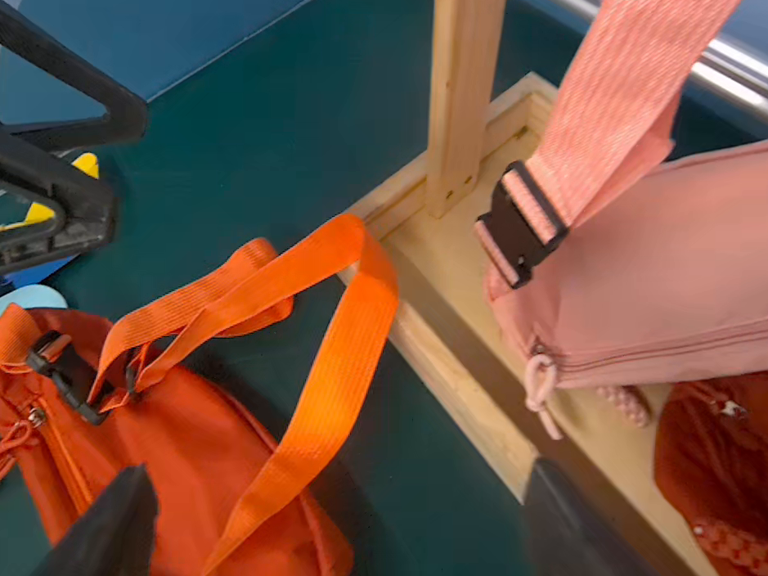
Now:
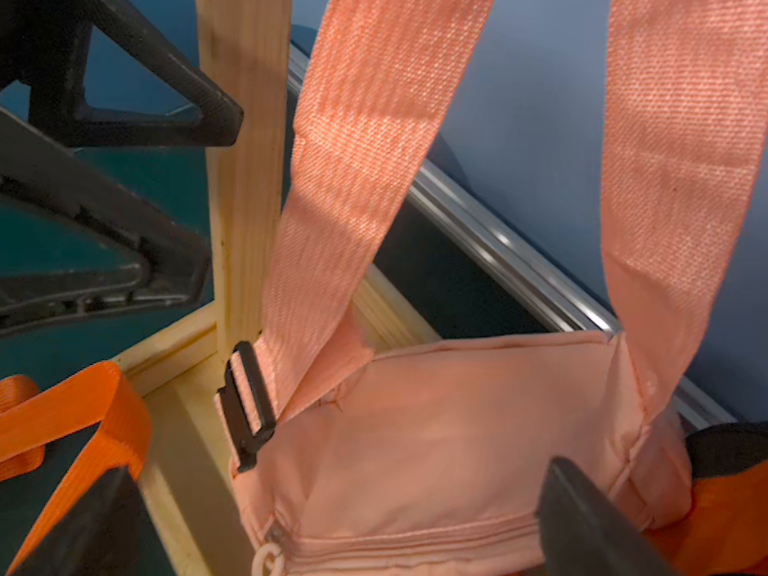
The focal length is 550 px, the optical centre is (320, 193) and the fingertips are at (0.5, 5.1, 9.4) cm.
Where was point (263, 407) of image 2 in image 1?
[552, 216]
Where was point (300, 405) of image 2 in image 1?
[590, 211]
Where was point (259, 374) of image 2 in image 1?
[540, 188]
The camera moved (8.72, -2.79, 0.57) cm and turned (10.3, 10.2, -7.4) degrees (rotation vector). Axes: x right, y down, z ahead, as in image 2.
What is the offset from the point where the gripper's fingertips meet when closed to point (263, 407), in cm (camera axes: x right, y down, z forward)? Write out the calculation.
Match in image 1: (552, 216)
Lens distortion: small
With the camera's turn undone = (552, 216) rotated by (-10.3, -10.2, 7.4) degrees = (437, 336)
Shift in x = 437 - 263 = 174 px
Pixels from centre = 437 - 320 = 117 px
Depth = (focal length * move right - pixels from centre * move ahead) / shift = (550 * 8.72 - 117 * 0.57) / 174 = (4796 - 66.69) / 174 = 4729.31 / 174 = 27.2 cm
Right of the camera ~ -2.8 cm
Down from the camera ~ 9.8 cm
Offset = (right, down, depth) - fingertips = (-2.8, 9.8, 27.2) - (0.5, 5.1, 9.4) = (-3.3, 4.7, 17.8) cm
If I closed now, would that point be between the fingertips? no
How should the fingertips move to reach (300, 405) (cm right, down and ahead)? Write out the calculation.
Match in image 1: (590, 211)
Lens distortion: small
With the camera's turn undone = (590, 211) rotated by (-10.3, -10.2, 7.4) degrees = (472, 334)
Shift in x = 472 - 300 = 172 px
Pixels from centre = 472 - 320 = 152 px
Depth = (focal length * move right - pixels from centre * move ahead) / shift = (550 * 8.72 - 152 * 0.57) / 172 = (4796 - 86.64) / 172 = 4709.36 / 172 = 27.4 cm
Right of the camera ~ -1.0 cm
Down from the camera ~ 9.8 cm
Offset = (right, down, depth) - fingertips = (-1.0, 9.8, 27.4) - (0.5, 5.1, 9.4) = (-1.5, 4.7, 18.0) cm
If I closed now, would that point be between the fingertips? no
